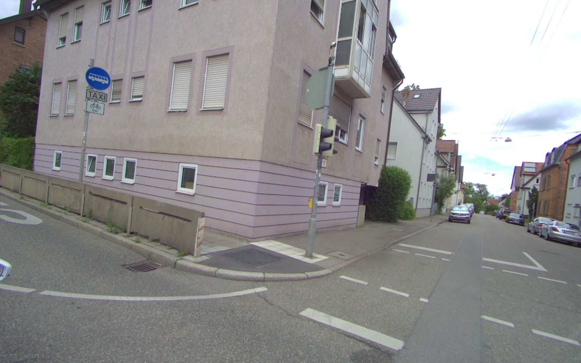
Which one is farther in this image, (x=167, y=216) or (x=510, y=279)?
(x=510, y=279)

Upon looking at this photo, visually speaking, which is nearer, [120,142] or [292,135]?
[292,135]

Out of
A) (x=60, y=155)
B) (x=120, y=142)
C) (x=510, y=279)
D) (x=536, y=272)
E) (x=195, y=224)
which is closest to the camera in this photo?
(x=195, y=224)

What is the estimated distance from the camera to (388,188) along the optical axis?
17.6 m

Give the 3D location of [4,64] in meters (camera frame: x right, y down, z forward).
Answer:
(-20.28, -8.49, 21.06)

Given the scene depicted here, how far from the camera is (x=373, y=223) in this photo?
17031 mm

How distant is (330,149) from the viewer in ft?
20.5

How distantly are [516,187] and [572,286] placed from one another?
81748 mm

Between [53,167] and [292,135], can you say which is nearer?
[292,135]

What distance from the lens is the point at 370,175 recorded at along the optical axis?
13.7m

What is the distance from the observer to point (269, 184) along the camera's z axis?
23.5ft

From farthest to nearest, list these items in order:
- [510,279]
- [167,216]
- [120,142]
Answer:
[120,142] > [510,279] > [167,216]

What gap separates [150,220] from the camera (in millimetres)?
6007

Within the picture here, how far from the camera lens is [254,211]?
6.86 meters

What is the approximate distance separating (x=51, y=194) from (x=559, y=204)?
4790cm

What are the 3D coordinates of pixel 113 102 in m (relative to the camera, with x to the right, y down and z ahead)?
(-6.12, -2.87, 10.24)

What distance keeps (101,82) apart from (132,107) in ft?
5.46

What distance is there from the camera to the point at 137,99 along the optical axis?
31.6 ft

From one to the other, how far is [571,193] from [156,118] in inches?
1504

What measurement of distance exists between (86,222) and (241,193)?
3.65 m

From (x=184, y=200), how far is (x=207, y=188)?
0.93 metres

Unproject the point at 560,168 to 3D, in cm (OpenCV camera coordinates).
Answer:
(3248, -242, 3604)

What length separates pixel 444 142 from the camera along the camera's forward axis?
4606 cm
